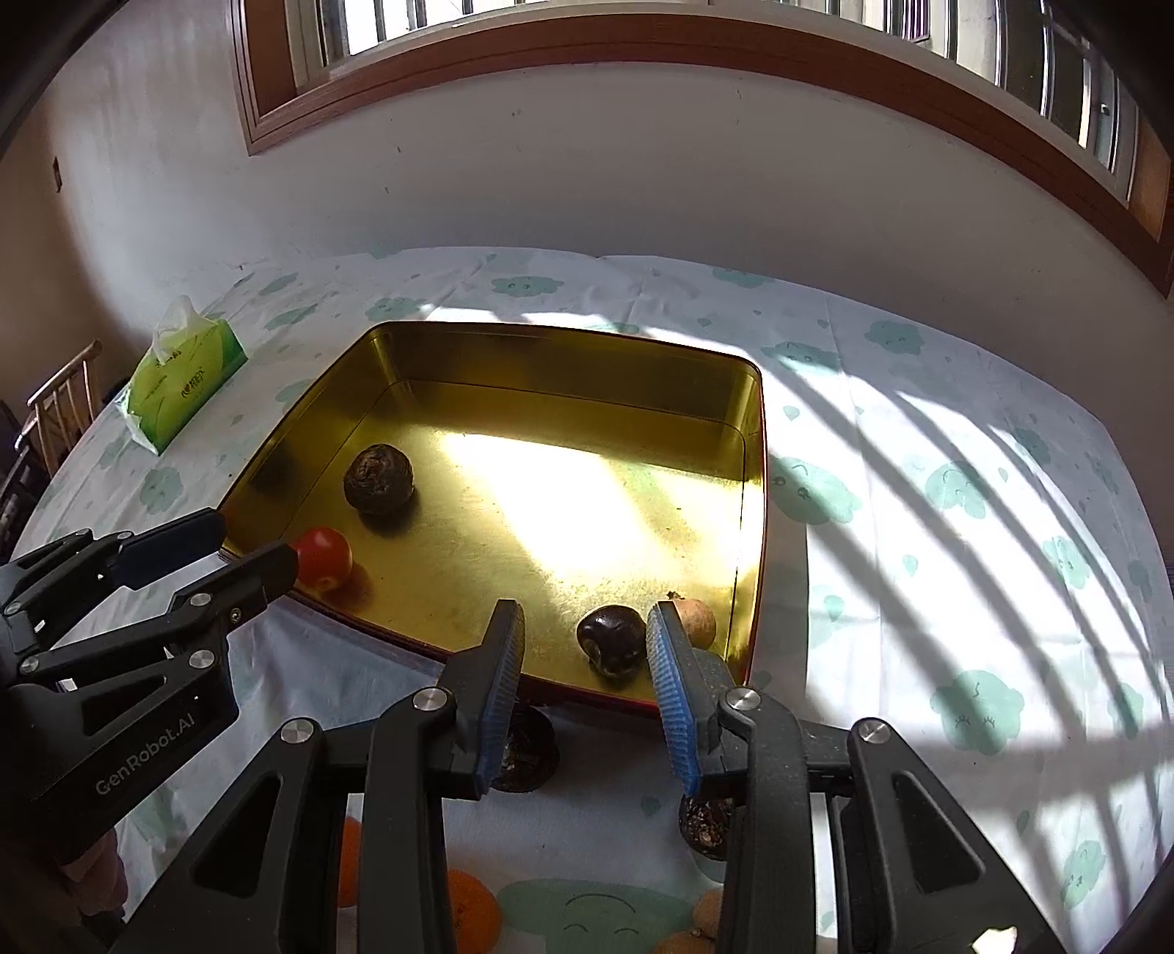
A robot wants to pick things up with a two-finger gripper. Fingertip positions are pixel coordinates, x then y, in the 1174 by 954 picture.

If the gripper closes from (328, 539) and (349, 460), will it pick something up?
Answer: No

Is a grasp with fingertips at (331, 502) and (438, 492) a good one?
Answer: Yes

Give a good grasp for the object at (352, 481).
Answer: [[336, 520], [431, 462]]

